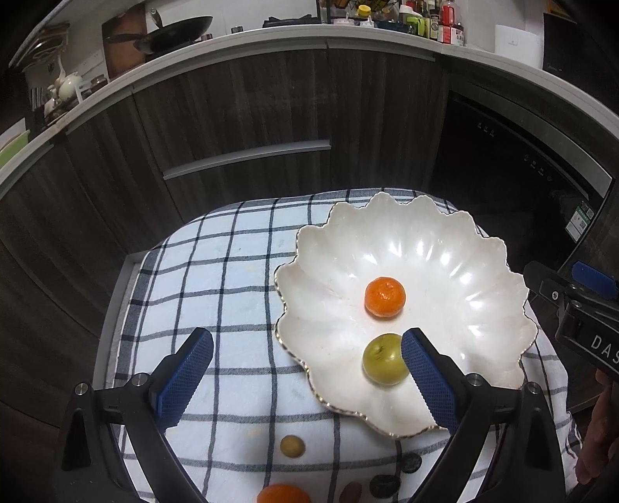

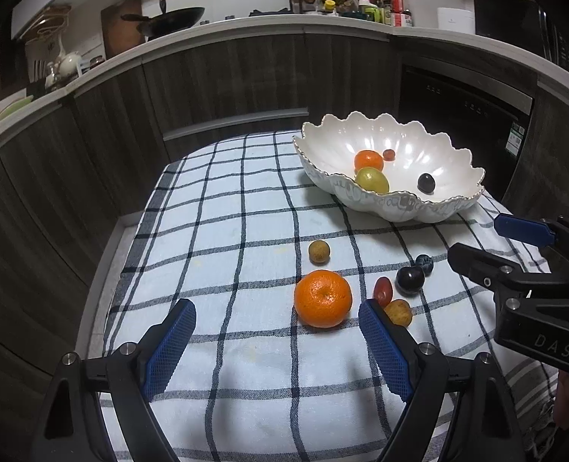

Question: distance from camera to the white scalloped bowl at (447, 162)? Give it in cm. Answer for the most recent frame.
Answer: 30.9

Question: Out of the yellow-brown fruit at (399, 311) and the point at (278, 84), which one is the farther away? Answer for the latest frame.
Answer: point at (278, 84)

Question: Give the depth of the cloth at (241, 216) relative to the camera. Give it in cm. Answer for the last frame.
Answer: 29.2

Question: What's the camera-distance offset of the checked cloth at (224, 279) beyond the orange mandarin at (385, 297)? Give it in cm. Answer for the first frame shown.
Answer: 7.2

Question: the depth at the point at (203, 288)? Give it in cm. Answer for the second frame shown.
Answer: 21.5

